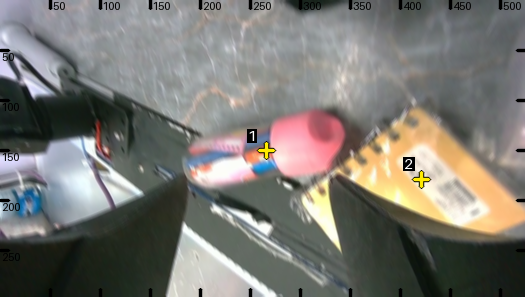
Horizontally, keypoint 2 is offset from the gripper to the right.
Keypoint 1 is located 4cm from the end effector's fingertips.
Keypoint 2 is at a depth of 16cm.
